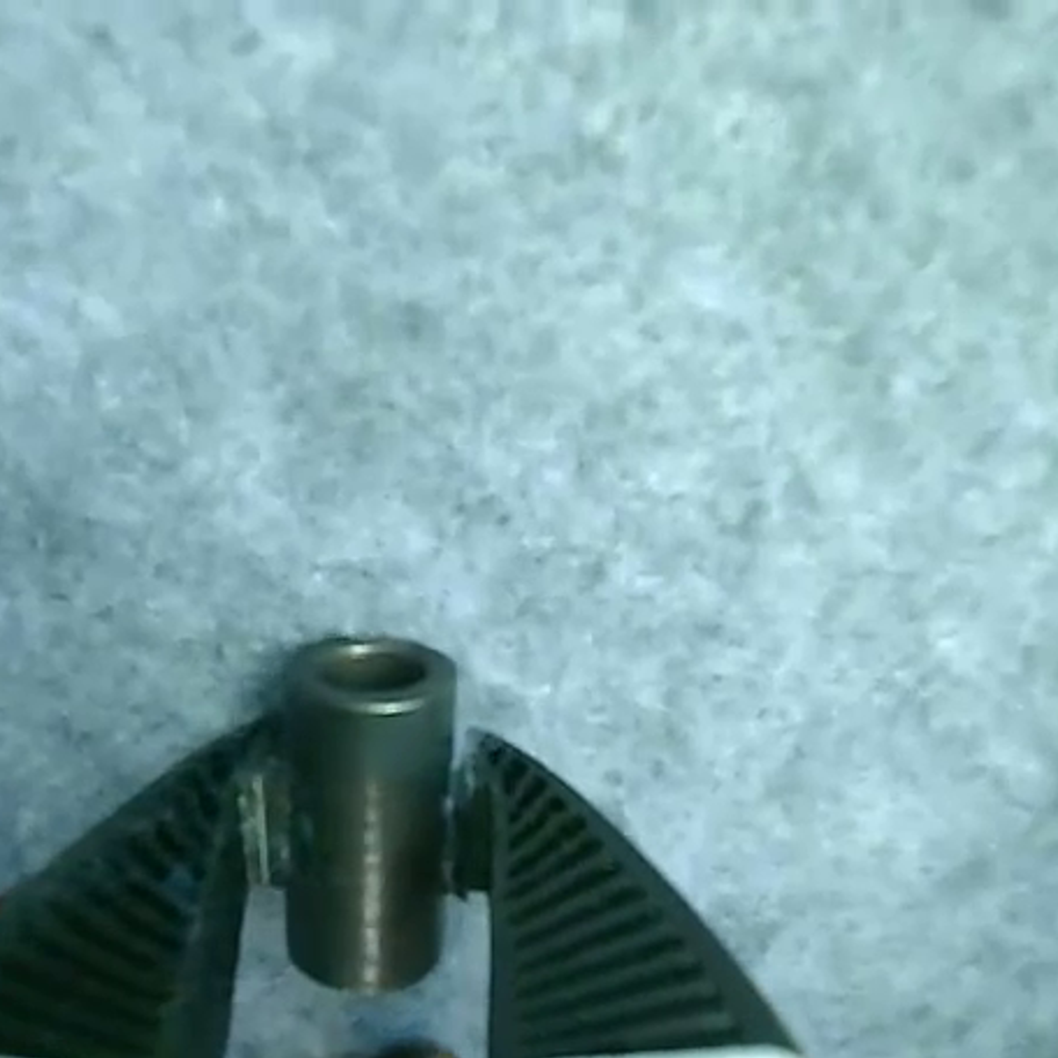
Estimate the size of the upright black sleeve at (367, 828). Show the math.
Real size ≈ 3.7 cm
Edge pixels: (367, 641), (367, 991)
Size in the image = 991 - 641 = 350 px
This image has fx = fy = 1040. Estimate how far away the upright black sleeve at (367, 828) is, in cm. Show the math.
Depth = focal length × real size / size in the image = 1040 × 3.7 / 350 = 11.0 cm
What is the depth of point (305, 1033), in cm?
13.2
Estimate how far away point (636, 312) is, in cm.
10.7
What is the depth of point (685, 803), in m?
0.124
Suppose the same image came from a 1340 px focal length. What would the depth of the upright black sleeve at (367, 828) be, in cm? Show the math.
Depth = focal length × real size / size in the image = 1340 × 3.7 / 350 = 14.2 cm
